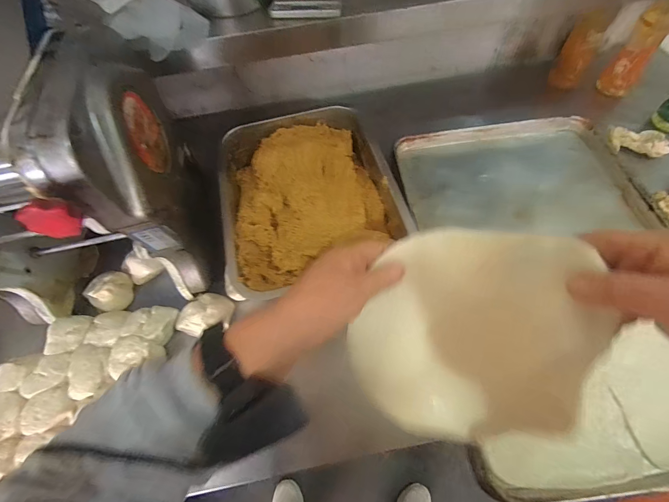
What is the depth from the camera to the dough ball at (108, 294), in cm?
58.3
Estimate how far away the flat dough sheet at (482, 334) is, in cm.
26.8
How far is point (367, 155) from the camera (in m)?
0.52
